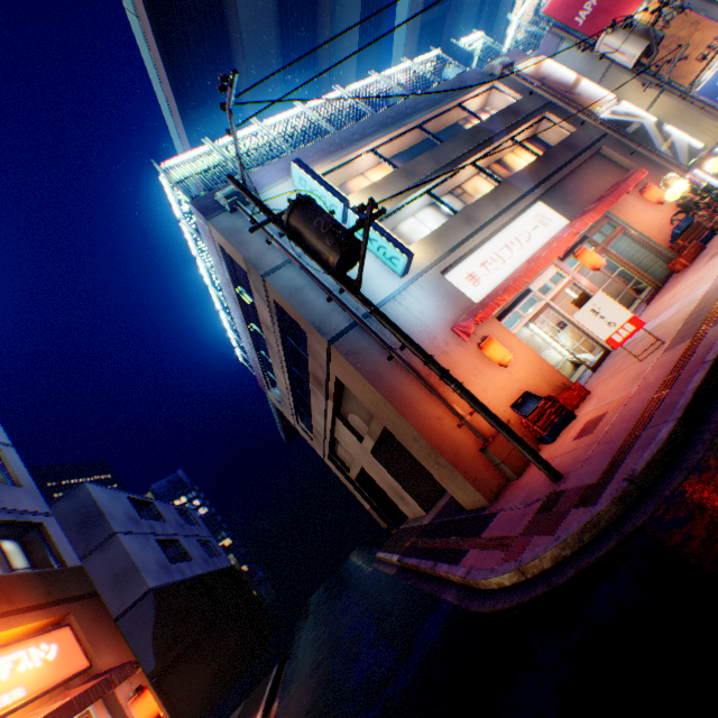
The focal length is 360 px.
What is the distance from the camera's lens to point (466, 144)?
14836 mm

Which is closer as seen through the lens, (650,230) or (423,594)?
(423,594)

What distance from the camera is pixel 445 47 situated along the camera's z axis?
31.7 m

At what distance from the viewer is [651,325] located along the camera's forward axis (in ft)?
31.4

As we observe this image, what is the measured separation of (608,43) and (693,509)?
17.4m

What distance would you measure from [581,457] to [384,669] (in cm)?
526

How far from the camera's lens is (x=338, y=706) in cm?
691

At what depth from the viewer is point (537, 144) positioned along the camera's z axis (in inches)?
674

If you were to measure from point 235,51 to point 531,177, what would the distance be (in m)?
19.3

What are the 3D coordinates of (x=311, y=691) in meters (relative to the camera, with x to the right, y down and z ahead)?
(-1.19, 8.28, 8.94)

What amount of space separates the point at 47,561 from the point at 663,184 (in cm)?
2587

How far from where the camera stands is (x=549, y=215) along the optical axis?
13.7 m

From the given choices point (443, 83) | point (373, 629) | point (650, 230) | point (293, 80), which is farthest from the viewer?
point (293, 80)

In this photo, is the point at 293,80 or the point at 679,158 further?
the point at 293,80

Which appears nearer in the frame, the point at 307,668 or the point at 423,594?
the point at 423,594

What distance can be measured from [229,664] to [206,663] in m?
1.24

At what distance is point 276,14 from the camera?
67.3ft

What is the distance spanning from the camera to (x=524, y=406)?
9477 millimetres

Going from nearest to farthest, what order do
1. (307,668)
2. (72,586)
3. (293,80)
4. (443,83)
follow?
(72,586)
(307,668)
(443,83)
(293,80)

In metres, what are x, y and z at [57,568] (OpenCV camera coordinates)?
(-8.47, 5.88, 10.09)

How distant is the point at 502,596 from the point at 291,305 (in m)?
8.34

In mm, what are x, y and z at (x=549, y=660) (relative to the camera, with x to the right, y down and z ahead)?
(1914, 3032, 3613)

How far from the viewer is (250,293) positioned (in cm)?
1537
